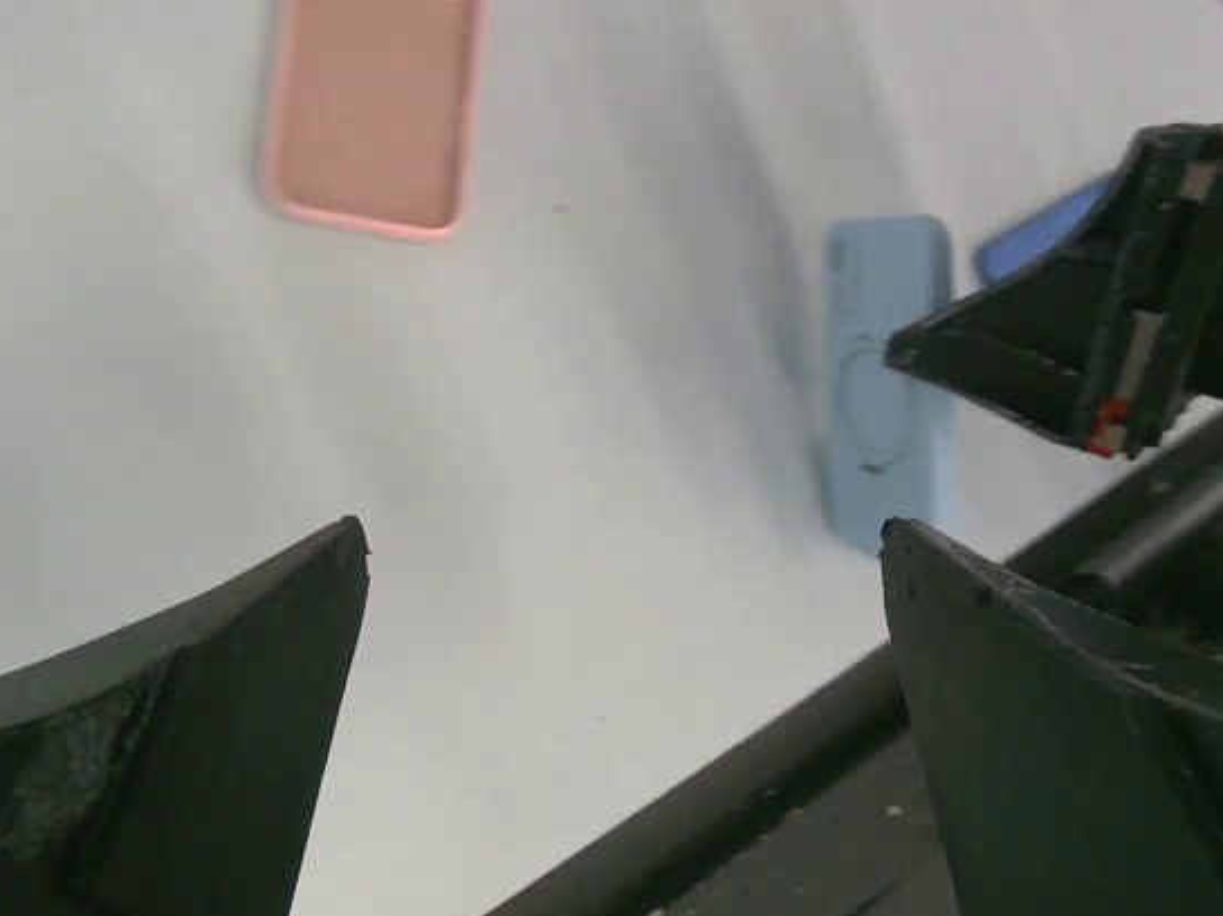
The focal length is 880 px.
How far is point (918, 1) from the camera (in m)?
0.471
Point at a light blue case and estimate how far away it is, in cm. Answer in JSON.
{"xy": [889, 266], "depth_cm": 36.4}
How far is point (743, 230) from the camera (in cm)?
41.4
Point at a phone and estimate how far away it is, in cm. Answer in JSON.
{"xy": [378, 59], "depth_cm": 34.6}
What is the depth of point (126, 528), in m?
0.301
